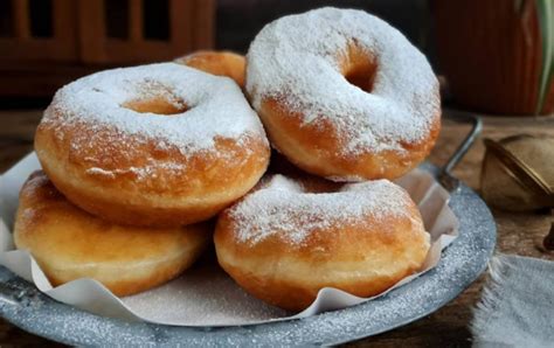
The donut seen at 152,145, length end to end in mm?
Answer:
About 90 millimetres, I think.
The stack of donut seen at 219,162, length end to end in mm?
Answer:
165 millimetres end to end.
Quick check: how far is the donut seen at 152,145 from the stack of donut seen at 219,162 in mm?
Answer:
Estimated: 26 millimetres.
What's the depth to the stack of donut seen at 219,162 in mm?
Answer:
458 millimetres or so.
